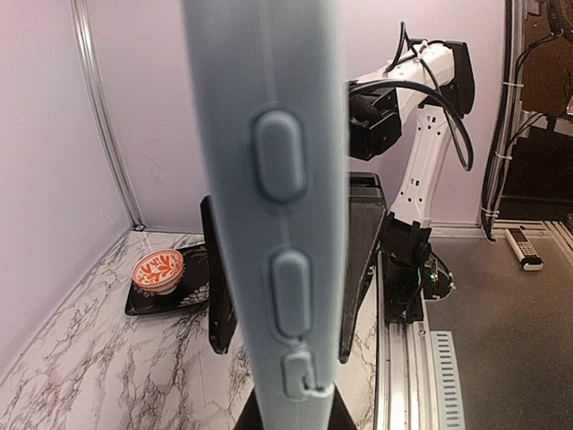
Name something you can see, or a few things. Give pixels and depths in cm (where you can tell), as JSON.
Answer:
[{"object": "red patterned bowl", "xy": [158, 271]}, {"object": "black tray", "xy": [144, 304], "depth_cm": 55.0}]

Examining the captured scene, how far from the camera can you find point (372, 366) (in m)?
0.410

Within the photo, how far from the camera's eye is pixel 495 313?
1.479 feet

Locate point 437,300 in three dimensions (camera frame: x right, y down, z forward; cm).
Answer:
(26.9, 14.7, 50.4)

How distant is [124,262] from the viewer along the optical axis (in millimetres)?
696

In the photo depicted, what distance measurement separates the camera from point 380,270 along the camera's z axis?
585mm

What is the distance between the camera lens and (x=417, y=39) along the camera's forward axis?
1.238 feet

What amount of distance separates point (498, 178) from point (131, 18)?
38.29 inches

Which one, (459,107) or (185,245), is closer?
(459,107)

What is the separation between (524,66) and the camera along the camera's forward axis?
0.441m

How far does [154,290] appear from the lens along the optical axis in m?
0.533

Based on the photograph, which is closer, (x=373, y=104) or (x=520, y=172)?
(x=373, y=104)

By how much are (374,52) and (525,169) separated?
2.069 meters

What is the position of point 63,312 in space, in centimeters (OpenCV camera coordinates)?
(-54.1, 21.5, 55.0)

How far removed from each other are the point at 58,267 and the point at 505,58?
3.717 feet

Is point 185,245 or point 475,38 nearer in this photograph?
point 475,38

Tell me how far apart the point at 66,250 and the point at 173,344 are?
0.423m

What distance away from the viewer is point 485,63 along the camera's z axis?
48.0cm
